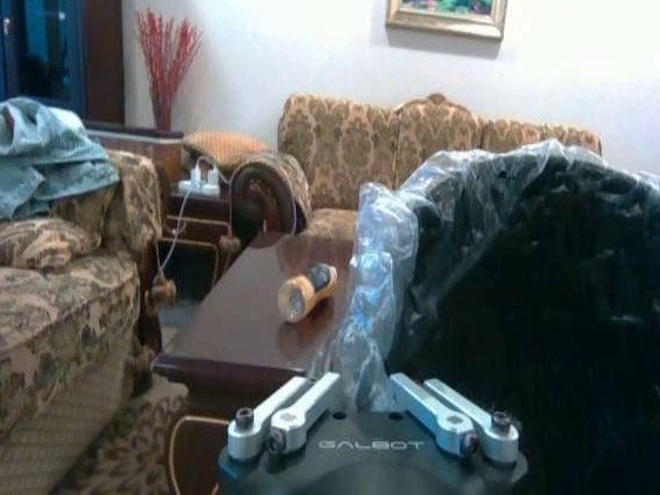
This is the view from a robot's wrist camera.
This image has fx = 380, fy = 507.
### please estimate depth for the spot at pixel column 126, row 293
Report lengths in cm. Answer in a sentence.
In camera coordinates, the spot at pixel column 126, row 293 has a depth of 115.2 cm.

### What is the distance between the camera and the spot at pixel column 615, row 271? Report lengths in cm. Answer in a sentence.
In this image, the depth of the spot at pixel column 615, row 271 is roughly 22.2 cm.

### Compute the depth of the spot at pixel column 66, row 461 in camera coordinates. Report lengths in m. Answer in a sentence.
Relative to the camera, the spot at pixel column 66, row 461 sits at a depth of 1.078 m.

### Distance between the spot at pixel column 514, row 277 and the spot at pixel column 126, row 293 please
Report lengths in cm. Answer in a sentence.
From the spot at pixel column 514, row 277 to the spot at pixel column 126, row 293 it is 117.6 cm.

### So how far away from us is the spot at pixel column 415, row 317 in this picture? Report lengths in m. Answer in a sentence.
The estimated depth of the spot at pixel column 415, row 317 from the camera is 0.196 m.

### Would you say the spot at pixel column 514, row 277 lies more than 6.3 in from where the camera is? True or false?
true

